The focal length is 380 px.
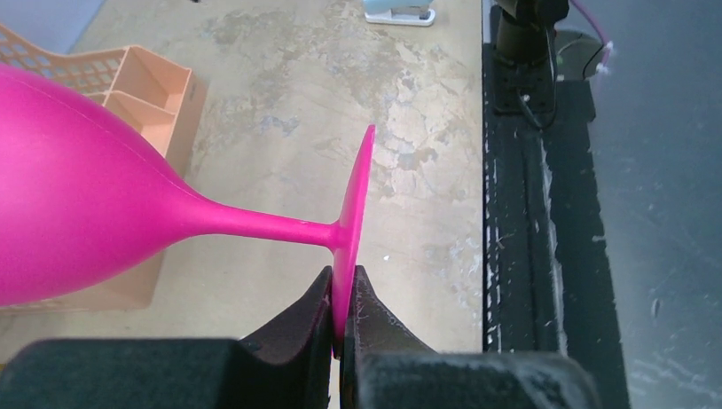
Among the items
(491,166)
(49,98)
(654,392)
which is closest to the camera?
(49,98)

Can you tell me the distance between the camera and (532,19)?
1.328ft

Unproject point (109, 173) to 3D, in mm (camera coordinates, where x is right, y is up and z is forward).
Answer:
(-71, 9, 107)

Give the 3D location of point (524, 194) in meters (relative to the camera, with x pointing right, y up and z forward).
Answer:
(0.175, 0.010, 0.405)

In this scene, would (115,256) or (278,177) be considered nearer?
(115,256)

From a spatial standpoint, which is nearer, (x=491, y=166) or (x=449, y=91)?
(x=491, y=166)

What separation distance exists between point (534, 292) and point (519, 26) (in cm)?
29.3

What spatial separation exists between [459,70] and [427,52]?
5.7 cm

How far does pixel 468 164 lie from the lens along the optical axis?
1.436ft

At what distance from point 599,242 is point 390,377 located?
1.322ft

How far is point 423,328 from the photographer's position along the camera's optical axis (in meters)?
0.359

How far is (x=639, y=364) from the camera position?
309 mm

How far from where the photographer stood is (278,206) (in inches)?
17.80

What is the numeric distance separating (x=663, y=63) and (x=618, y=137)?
13.1cm

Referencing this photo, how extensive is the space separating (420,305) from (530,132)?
0.781 ft

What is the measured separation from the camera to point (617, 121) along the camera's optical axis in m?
0.423

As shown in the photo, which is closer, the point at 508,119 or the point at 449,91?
the point at 508,119

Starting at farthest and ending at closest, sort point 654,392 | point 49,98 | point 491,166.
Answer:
point 491,166, point 654,392, point 49,98

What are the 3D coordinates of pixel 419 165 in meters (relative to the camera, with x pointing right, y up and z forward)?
(0.068, 0.046, 0.448)

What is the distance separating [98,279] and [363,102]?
431 mm

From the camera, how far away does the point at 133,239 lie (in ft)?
0.376

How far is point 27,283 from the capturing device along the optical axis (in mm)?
108

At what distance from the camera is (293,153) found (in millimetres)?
487
